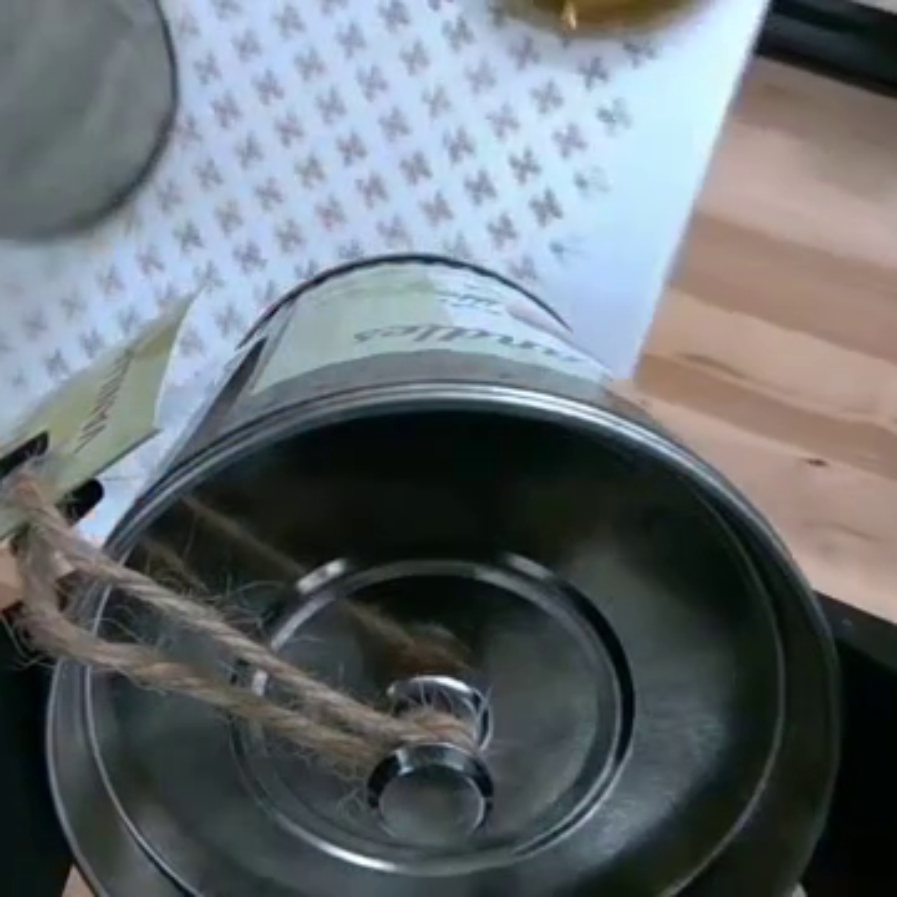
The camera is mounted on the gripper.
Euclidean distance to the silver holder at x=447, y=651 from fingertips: 30 mm
